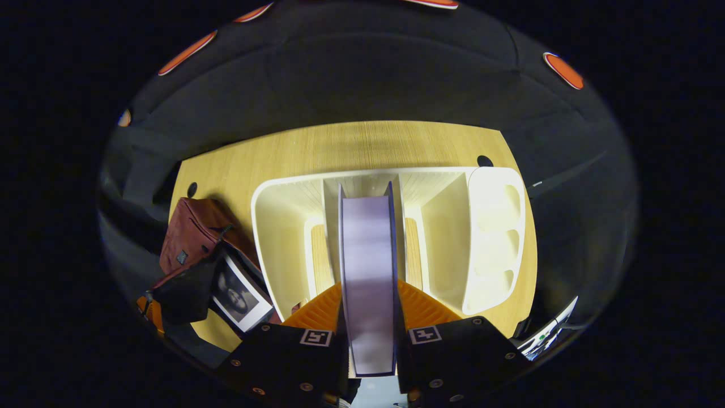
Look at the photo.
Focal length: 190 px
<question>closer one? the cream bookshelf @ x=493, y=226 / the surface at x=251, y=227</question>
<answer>Of the cream bookshelf @ x=493, y=226 and the surface at x=251, y=227, the lower depth value goes to the cream bookshelf @ x=493, y=226.</answer>
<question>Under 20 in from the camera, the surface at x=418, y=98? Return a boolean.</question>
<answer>True</answer>
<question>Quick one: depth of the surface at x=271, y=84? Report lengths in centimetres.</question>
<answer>The camera sees the surface at x=271, y=84 at a depth of 19.3 cm.</answer>
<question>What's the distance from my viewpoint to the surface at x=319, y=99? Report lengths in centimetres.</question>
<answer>The surface at x=319, y=99 appears at a camera distance of 27.4 cm.</answer>
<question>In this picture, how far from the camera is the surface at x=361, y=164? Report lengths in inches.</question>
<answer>The camera is separated from the surface at x=361, y=164 by 15.7 in.</answer>
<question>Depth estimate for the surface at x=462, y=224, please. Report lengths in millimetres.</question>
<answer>The surface at x=462, y=224 is at a depth of 208 mm.</answer>
